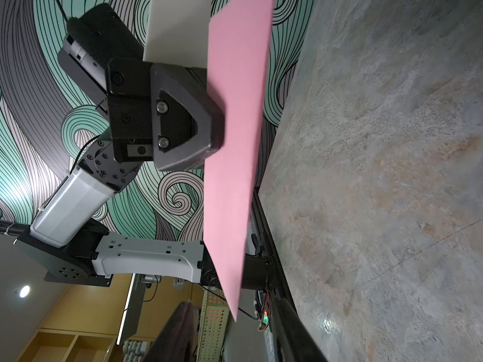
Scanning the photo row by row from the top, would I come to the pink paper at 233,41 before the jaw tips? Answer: yes
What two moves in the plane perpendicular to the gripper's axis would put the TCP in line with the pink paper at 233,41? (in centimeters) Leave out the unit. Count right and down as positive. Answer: (0.1, -9.8)
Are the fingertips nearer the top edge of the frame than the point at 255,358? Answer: yes
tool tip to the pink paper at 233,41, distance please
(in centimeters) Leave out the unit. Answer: 10.3
